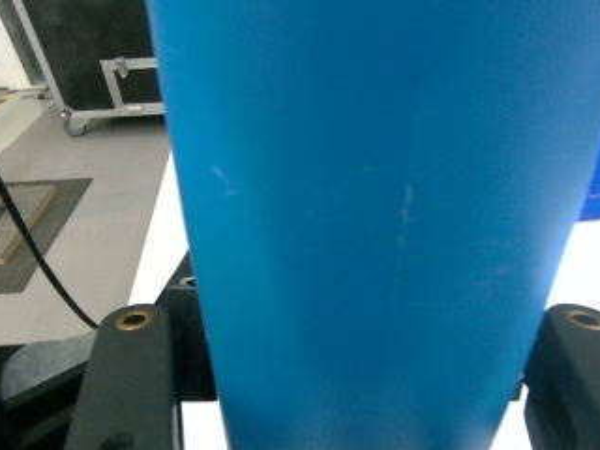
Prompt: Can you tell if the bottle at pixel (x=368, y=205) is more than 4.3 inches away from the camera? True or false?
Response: false

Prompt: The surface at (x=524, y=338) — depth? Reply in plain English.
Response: 2.5 inches or so.

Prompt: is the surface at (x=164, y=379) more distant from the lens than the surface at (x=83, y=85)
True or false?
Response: false

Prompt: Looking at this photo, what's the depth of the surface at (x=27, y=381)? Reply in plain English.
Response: Somewhere near 13.2 inches.

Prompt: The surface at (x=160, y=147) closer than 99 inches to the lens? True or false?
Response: true

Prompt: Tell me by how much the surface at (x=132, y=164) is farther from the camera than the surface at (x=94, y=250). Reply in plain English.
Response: That's about 17.3 inches.

